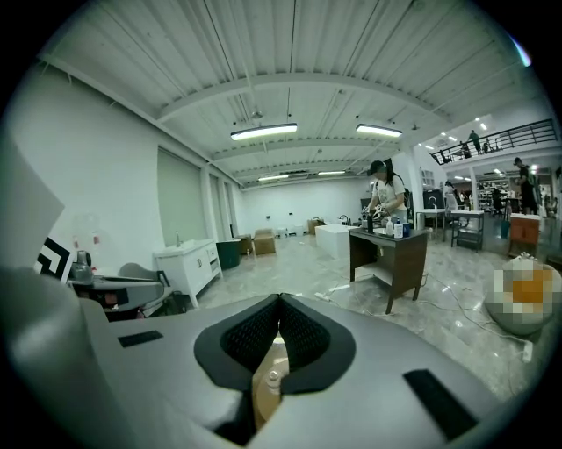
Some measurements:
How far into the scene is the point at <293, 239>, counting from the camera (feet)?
16.9 feet.
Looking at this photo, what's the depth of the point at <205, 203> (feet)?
10.0 feet.
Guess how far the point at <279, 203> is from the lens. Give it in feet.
16.7 feet.
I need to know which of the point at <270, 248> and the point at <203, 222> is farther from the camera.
The point at <270, 248>.
